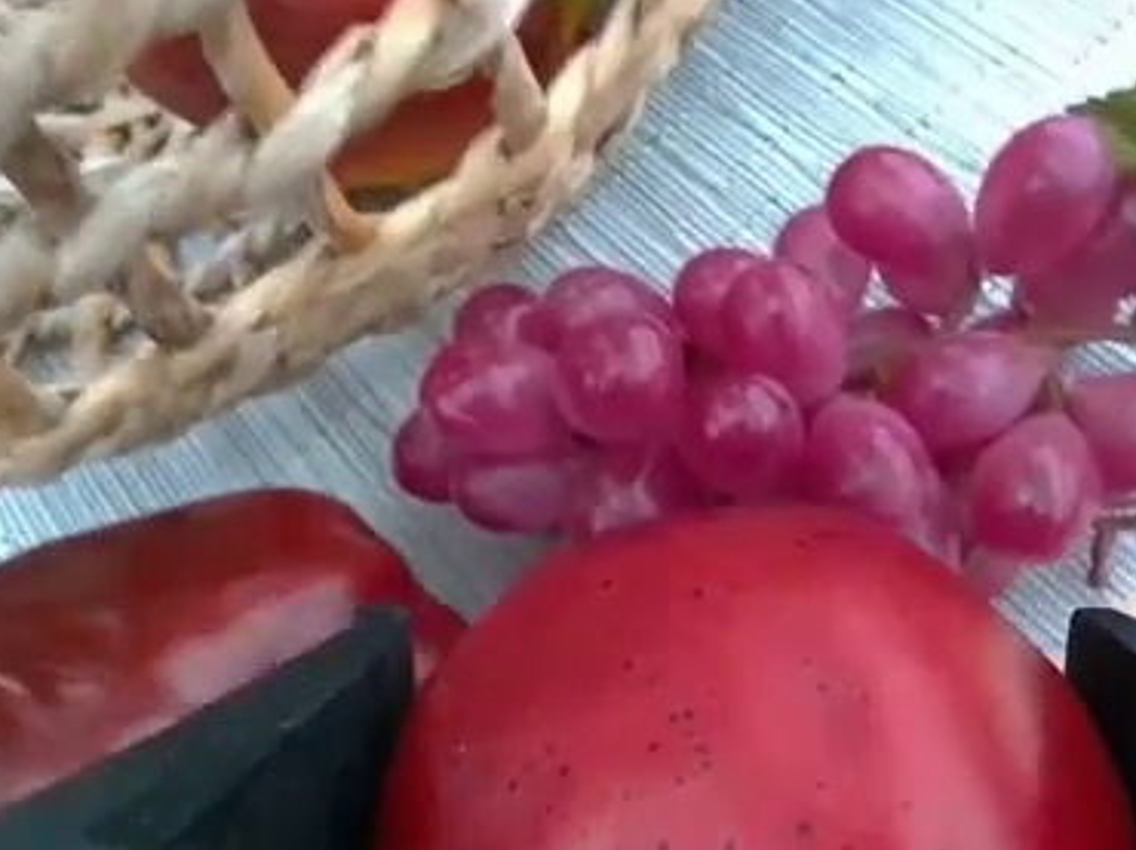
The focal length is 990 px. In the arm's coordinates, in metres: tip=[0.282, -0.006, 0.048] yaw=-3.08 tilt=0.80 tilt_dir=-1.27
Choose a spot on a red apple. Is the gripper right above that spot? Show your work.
Red apple: at (762, 793)
Going straight down, the gripper lands at: (758, 644)
Error right in the picture ≈ 0.005 m
Error up in the picture ≈ -0.018 m
Picture right, in the arm's axes = (cos(yaw), sin(yaw)) = (cos(-3.08), sin(-3.08)) = (-0.998, -0.062)
Picture up, in the arm's axes = (-sin(yaw), cos(yaw)) = (0.062, -0.998)
Move = error right * picture right + error up * picture up = 0.005 * (-0.998, -0.062) + (-0.018) * (0.062, -0.998) = (-0.006, 0.018) m
Target = tip + move = (0.282, -0.006) + (-0.006, 0.018) = (0.276, 0.012) m
Distance to move = sqrt((-0.006)^2 + 0.018^2) = 0.019 m
Lined up (within 0.02 m)? 0.019 < 0.02, so yes
